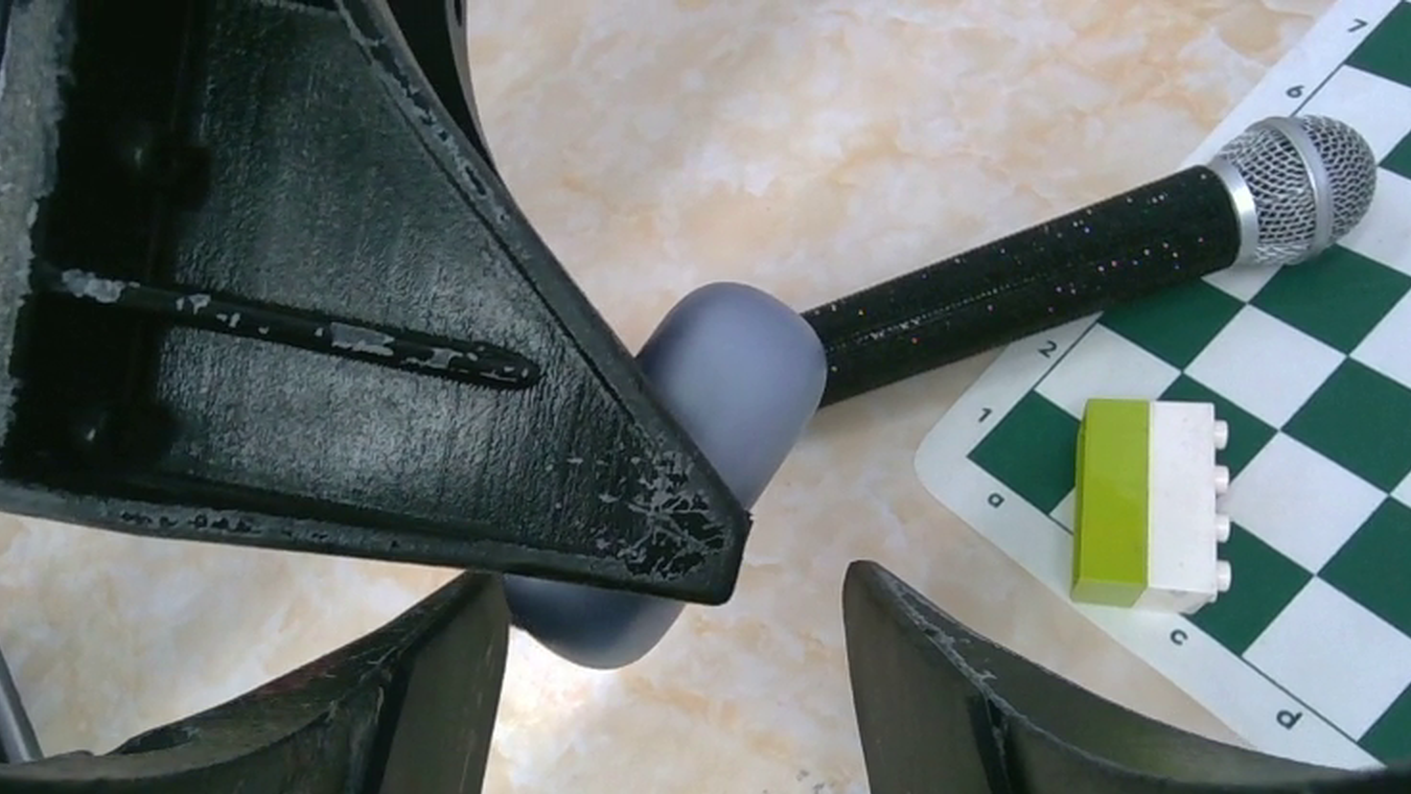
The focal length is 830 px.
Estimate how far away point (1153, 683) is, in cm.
27.3
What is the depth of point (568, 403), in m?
0.097
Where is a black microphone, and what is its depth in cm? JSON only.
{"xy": [1258, 210], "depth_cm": 27.8}
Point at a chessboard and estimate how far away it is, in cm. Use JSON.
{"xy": [1344, 350], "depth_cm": 29.1}
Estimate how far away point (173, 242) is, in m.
0.091
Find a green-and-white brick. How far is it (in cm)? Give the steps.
Position in the image: (1153, 480)
Endpoints: (1150, 609), (1158, 404)
Span in pixels = sqrt((1158 - 1150)^2 + (609 - 404)^2) = 205 px
Physical span: about 6.7 cm
Distance from the camera = focal length * physical span / span in pixels = 830 * 6.7 / 205 = 27.1 cm
